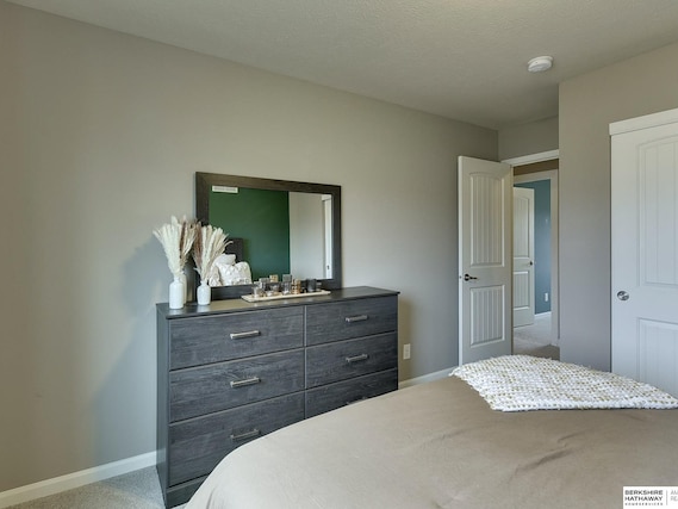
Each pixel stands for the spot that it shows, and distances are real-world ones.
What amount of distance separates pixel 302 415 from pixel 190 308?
2.92ft

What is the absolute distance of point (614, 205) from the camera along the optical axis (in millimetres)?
2535

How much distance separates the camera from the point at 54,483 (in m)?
1.87

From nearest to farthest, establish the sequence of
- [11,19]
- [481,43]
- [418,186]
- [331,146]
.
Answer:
[11,19]
[481,43]
[331,146]
[418,186]

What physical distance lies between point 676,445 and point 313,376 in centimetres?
159

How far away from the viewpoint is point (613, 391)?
1343 mm

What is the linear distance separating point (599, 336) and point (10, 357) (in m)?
3.52

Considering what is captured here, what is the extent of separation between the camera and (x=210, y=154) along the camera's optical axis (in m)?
2.32

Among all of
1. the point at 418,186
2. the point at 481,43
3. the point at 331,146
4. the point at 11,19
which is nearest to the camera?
the point at 11,19

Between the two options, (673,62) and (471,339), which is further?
(471,339)

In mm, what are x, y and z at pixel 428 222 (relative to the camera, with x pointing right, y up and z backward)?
(814, 294, -3451)

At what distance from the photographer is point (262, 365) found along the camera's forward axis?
2.04 meters

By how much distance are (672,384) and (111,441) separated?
3.27 metres

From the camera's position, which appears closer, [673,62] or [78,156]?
[78,156]

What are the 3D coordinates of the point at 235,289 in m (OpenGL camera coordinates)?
(-0.66, -0.22, -2.35)

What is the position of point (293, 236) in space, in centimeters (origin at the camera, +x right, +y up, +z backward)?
(-32, 13, -264)

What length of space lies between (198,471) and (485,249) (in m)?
2.98

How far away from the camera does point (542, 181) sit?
240 inches

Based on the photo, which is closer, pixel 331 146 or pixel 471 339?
pixel 331 146

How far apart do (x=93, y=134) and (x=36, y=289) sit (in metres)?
0.86

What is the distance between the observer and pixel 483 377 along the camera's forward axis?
1474 mm

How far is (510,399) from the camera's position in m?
1.28

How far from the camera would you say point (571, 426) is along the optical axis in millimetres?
1146
